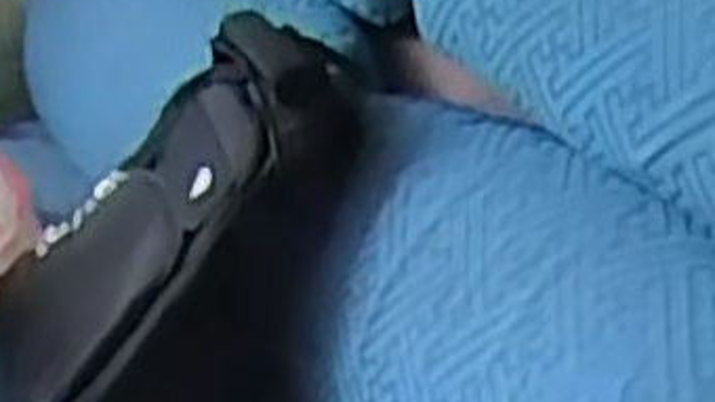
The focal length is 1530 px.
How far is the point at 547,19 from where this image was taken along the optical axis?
1.336 m

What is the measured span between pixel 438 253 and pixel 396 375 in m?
0.111

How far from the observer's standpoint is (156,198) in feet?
5.037

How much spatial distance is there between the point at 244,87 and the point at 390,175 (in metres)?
0.209

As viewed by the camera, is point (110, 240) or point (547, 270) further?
point (110, 240)

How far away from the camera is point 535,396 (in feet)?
3.630

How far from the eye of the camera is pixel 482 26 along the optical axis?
4.619 ft

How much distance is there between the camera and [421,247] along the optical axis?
1.289 m

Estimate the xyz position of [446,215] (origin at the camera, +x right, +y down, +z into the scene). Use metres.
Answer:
(0.076, 0.012, 1.296)

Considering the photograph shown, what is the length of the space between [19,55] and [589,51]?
1199 mm

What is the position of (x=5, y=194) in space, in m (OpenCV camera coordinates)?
(-0.393, -0.006, 1.755)

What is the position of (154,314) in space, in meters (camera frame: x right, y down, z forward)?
(-0.179, 0.101, 1.368)

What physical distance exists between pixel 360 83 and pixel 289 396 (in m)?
0.349

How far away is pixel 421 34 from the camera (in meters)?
1.624

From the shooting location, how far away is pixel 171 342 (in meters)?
1.383

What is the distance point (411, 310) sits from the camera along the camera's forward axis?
4.096ft

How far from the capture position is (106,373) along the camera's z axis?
1389 millimetres

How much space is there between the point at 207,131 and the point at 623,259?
0.536m

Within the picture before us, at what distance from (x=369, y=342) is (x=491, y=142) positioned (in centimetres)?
21.6
